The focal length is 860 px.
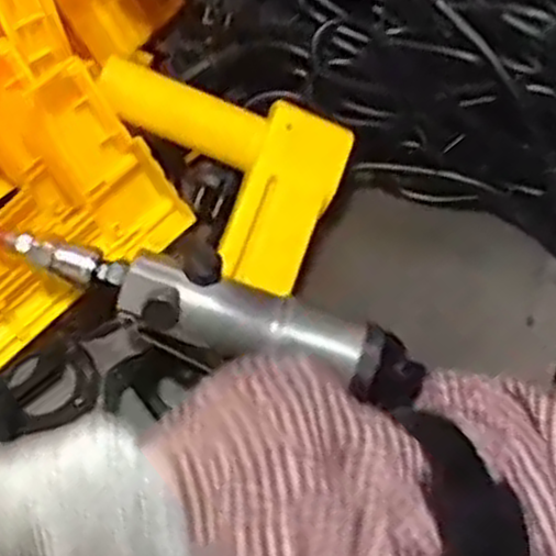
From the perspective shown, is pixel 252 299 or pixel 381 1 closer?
pixel 252 299

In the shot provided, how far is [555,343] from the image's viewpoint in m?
0.477

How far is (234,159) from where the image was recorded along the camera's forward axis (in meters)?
0.479

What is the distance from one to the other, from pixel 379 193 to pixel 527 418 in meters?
0.227

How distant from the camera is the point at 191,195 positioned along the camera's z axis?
0.513m

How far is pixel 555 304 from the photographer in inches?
18.92

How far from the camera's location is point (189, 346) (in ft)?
1.391

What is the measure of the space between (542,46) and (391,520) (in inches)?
12.54

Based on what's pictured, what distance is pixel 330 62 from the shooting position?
0.484 metres

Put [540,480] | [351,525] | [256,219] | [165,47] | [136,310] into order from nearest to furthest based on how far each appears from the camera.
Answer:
1. [351,525]
2. [540,480]
3. [136,310]
4. [256,219]
5. [165,47]

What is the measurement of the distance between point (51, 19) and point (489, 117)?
0.817 ft

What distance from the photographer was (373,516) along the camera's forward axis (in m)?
0.266

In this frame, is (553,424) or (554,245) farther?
(554,245)

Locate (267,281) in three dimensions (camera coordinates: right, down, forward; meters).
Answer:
(-0.006, 0.002, 0.463)

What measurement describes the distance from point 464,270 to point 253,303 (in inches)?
5.02

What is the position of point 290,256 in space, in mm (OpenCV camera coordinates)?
(6, -12, 461)

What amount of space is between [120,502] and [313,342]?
0.644ft

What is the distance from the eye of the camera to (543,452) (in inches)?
11.97

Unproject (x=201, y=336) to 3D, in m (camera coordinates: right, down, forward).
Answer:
(-0.037, 0.028, 0.418)

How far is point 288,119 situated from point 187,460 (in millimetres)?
261

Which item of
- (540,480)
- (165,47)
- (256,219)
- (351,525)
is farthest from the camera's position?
(165,47)

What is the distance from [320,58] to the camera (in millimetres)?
476

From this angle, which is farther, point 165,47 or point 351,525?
point 165,47
